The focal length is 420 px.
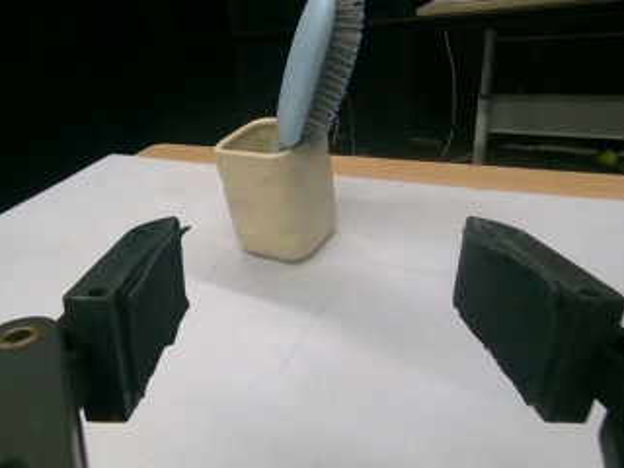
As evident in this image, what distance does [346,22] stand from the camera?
0.911 feet

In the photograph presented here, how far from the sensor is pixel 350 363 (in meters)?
0.284

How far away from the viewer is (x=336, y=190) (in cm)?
49.4

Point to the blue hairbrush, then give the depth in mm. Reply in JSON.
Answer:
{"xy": [318, 69], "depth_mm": 279}

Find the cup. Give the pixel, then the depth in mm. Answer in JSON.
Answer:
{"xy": [277, 190], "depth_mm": 337}

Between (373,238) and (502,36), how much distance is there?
1.475m

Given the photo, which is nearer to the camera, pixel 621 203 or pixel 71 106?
pixel 621 203

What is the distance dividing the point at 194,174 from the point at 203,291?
0.268 m

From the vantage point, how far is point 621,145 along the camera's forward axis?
69.80 inches

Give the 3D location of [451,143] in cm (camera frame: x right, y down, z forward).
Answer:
(58.1, -38.0, 181.1)

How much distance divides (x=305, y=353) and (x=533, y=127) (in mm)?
1588

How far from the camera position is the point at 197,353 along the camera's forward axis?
307mm

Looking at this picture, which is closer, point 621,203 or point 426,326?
point 426,326

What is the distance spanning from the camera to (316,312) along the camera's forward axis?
32.8cm

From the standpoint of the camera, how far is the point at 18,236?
0.498 m

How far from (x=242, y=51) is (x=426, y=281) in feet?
4.401

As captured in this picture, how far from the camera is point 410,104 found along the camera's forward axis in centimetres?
171.8

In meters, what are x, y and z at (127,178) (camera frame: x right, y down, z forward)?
(-0.274, -0.083, 0.611)

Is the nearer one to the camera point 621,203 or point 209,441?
point 209,441
